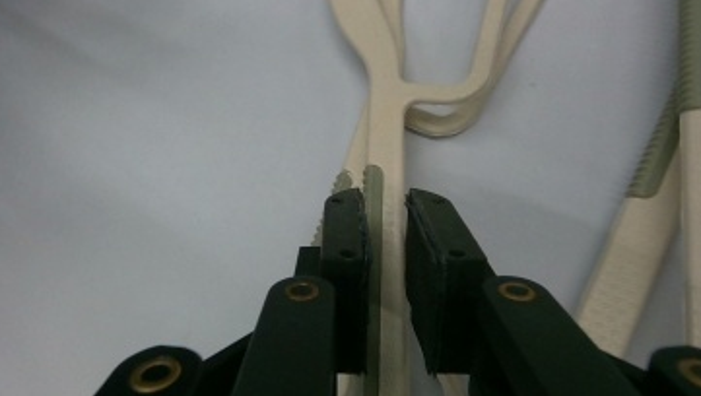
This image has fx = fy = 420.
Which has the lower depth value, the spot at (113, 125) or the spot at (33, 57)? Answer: The spot at (113, 125).
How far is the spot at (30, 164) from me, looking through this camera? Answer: ~17.6 cm.
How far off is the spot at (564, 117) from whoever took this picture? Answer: ~12.2 cm.
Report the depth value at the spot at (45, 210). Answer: ~16.4 cm.
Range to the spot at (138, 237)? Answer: ~14.7 cm.
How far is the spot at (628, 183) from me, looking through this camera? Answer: ~11.1 cm.
